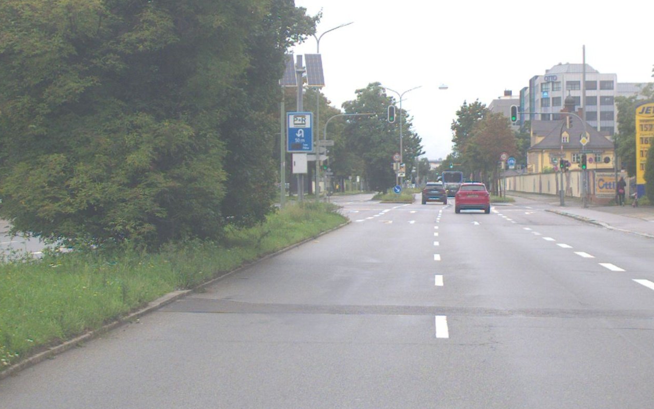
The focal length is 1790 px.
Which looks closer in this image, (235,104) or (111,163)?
(111,163)

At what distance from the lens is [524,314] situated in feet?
69.5

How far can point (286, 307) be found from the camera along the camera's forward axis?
21.7 meters

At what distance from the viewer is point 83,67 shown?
25.5 m

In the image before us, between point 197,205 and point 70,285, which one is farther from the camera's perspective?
point 197,205

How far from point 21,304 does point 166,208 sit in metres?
8.38

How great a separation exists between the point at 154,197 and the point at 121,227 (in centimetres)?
78

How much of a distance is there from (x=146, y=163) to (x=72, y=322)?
31.3ft

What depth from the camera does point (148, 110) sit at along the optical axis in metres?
26.4

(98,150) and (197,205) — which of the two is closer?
(98,150)

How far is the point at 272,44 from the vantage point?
31.4 metres

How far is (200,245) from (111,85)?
4.36 m

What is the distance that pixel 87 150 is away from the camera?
2587 centimetres

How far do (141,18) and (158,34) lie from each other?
17.2 ft

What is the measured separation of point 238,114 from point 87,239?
7675 millimetres

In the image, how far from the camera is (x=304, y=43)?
33083 millimetres

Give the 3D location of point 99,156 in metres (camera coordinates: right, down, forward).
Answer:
(-3.25, -0.68, 25.54)

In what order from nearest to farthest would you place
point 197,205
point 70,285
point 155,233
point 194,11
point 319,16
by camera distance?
point 70,285
point 155,233
point 194,11
point 197,205
point 319,16

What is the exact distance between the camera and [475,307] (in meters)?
22.1

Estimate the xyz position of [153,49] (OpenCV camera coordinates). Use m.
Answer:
(-2.48, -2.20, 25.58)

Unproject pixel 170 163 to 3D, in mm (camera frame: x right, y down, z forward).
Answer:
(-2255, -584, 25868)

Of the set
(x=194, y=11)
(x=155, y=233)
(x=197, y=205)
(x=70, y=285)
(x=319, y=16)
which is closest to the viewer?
(x=70, y=285)

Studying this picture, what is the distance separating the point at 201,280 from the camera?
921 inches
